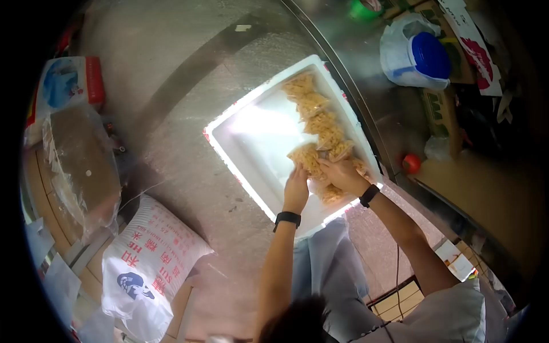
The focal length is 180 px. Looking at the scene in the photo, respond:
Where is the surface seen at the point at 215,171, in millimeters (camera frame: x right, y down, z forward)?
(-273, -21, 608)

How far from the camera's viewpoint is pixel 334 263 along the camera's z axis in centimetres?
45.1

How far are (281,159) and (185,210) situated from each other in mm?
470

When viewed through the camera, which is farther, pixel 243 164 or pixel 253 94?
pixel 243 164

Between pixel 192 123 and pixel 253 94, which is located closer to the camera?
pixel 253 94

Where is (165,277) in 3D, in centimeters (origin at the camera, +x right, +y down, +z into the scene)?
(-41.3, 33.2, 40.5)

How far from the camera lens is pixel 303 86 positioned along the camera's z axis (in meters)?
0.438

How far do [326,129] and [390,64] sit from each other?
275 millimetres

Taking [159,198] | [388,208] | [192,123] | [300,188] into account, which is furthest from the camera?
[159,198]

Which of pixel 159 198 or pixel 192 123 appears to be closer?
pixel 192 123

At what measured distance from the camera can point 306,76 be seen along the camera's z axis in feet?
1.379

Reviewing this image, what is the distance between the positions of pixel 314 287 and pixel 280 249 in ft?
0.475

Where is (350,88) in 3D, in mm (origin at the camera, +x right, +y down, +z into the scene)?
(169, -249, 429)

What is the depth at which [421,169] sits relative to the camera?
1.557 ft

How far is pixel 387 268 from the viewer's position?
0.915 meters

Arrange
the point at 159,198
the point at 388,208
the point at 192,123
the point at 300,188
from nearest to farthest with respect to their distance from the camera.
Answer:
the point at 388,208 < the point at 300,188 < the point at 192,123 < the point at 159,198

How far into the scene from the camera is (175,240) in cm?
51.2

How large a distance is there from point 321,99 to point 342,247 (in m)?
0.469

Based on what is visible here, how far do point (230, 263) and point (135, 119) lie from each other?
819mm

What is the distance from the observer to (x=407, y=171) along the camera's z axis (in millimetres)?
488

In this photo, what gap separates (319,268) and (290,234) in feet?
0.476

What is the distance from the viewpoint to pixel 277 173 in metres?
0.614

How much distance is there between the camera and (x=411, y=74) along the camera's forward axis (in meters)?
0.311
